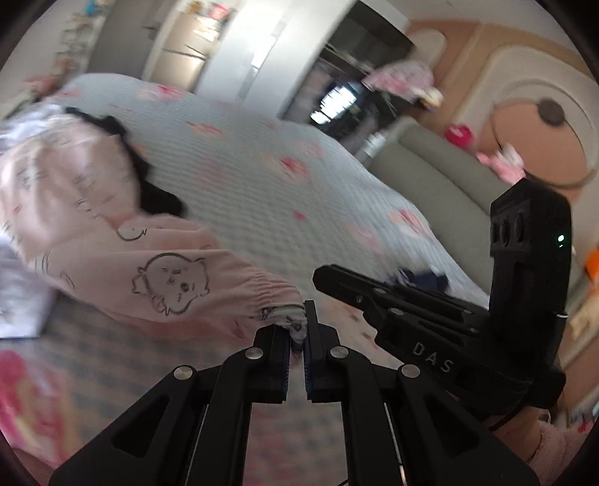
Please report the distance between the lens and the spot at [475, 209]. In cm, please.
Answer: 85.1 cm
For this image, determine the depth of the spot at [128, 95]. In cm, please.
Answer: 57.1 cm
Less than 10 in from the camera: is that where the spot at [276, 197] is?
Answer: no
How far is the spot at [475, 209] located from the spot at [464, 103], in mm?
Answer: 857 mm
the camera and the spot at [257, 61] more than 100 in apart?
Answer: no
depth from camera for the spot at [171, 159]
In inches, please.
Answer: 18.7 in
